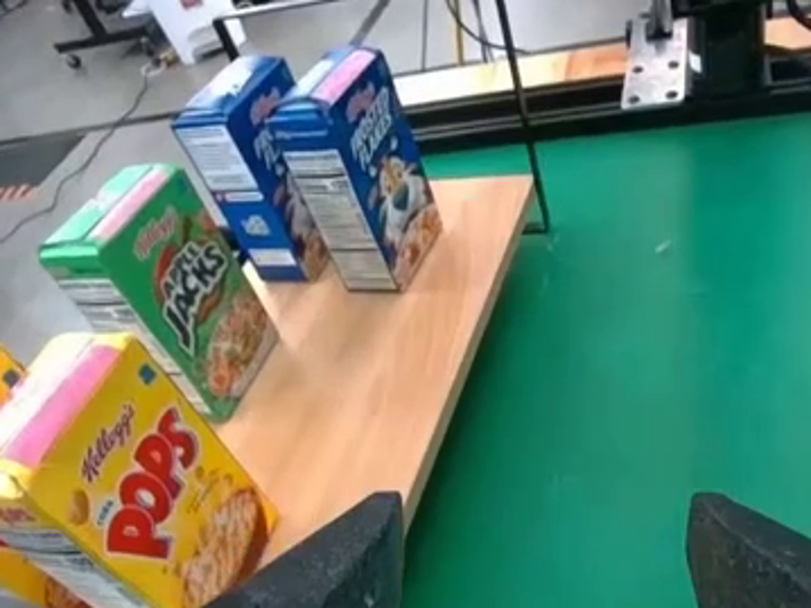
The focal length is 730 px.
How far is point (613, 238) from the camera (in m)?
0.512
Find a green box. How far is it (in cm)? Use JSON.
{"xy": [141, 240], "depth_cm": 35.1}
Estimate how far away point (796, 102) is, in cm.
55.9
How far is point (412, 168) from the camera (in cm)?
44.9
